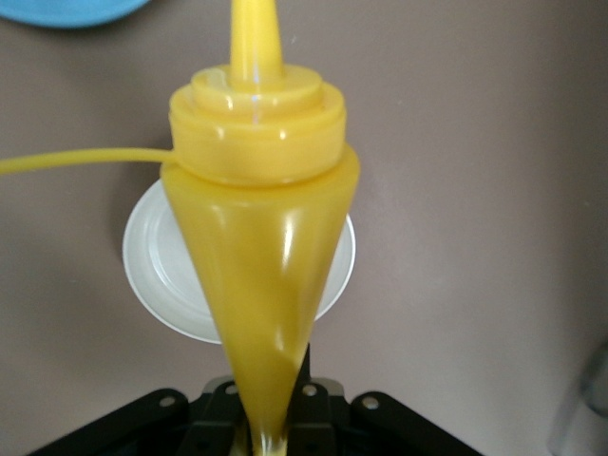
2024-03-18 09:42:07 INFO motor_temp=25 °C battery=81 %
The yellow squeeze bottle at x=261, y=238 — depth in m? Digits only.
0.148
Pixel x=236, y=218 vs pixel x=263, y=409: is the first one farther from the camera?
Yes
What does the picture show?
A yellow squeeze bottle is in front of a black gripper, with a round white dish behind it and part of a blue object at the top edge.
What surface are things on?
They are on a plain, smooth greyish-brown surface.
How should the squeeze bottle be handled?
Grip it gently, without squeezing.
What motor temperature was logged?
The logged motor temperature was 25 °C.
